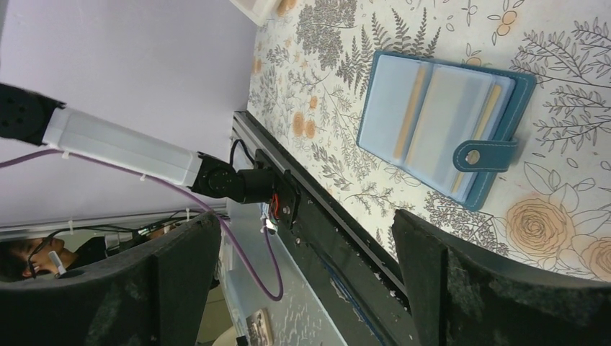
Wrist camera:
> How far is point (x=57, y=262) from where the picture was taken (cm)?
73.0 centimetres
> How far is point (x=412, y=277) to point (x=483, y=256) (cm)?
4.0 centimetres
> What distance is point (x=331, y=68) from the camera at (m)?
0.409 metres
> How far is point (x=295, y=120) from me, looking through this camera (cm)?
50.6 centimetres
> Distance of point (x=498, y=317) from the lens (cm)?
6.6 centimetres
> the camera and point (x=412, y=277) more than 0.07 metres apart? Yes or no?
yes
